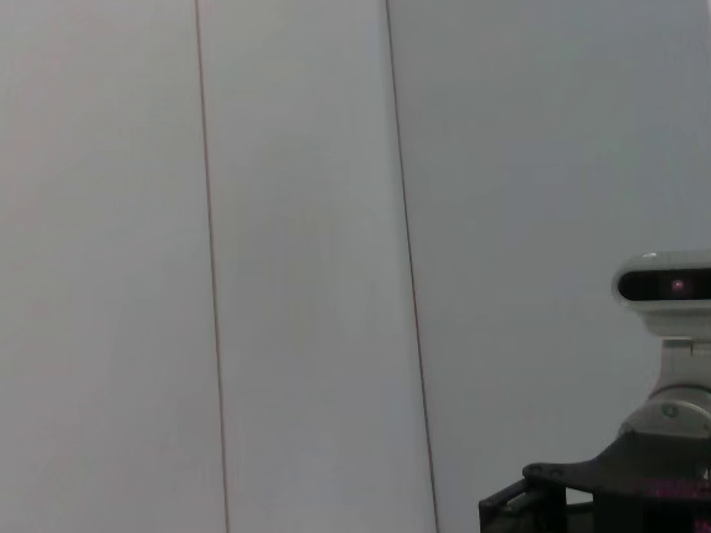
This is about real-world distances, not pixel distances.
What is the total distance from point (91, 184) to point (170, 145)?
10.0 cm

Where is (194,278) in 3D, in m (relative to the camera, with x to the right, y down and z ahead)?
(-0.136, 0.010, 0.634)

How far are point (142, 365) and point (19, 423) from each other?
4.35 inches

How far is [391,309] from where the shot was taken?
0.933 m

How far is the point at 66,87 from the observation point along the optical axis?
21.82 inches

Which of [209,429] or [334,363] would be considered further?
[334,363]

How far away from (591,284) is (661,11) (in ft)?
1.046

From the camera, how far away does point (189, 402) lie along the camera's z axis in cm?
60.2

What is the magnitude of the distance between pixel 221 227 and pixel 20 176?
20.2 cm

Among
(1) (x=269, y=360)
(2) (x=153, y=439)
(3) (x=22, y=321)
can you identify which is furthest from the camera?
(1) (x=269, y=360)

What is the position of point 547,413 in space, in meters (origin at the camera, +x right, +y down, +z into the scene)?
(0.221, 0.169, 0.876)

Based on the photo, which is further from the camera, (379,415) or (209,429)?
(379,415)

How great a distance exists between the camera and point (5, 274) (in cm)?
48.4

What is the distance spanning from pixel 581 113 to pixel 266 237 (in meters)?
0.424

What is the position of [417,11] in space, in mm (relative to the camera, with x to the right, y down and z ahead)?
(85, -353, 1061)

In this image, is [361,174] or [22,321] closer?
[22,321]

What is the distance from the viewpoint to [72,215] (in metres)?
0.538

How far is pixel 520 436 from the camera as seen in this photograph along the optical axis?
2.915 feet

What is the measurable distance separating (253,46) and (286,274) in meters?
0.236

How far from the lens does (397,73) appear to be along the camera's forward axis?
1.064m

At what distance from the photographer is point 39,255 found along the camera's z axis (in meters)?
0.508

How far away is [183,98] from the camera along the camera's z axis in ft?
2.177

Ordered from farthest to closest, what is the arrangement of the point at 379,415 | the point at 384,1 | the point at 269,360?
1. the point at 384,1
2. the point at 379,415
3. the point at 269,360
